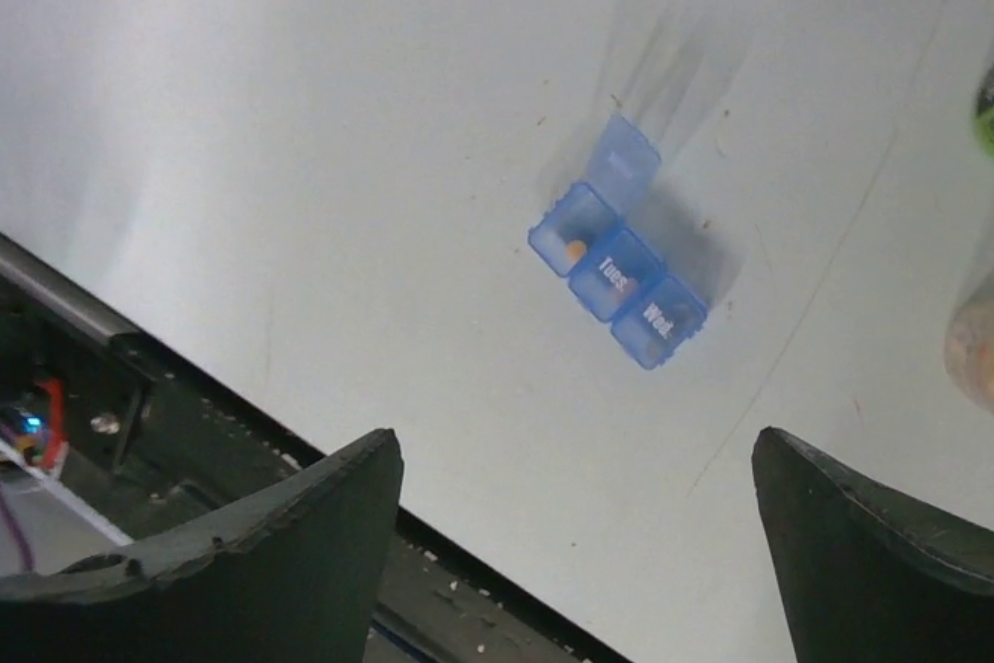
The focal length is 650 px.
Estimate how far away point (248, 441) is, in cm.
38.7
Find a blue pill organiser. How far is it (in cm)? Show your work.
Location: (594, 249)
Edges: (577, 181), (705, 320)
Apparent size = √((705 − 577)² + (320 − 181)²) = 189 px
Physical size ≈ 8.4 cm
Distance = focal length × physical size / apparent size = 650 × 8.4 / 189 = 28.9 cm
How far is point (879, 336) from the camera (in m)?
0.283
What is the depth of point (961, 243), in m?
0.269
